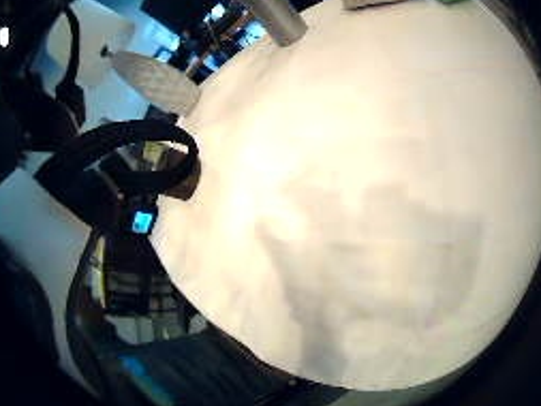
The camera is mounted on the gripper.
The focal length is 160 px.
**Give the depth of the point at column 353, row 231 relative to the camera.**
It's 14.9 centimetres away.

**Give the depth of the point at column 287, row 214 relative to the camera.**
It's 19.6 centimetres away.

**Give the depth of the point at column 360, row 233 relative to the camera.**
It's 14.5 centimetres away.

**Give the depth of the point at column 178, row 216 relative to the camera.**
It's 41.7 centimetres away.

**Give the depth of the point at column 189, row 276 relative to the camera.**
It's 32.2 centimetres away.

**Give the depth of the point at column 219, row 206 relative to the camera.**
It's 29.2 centimetres away.

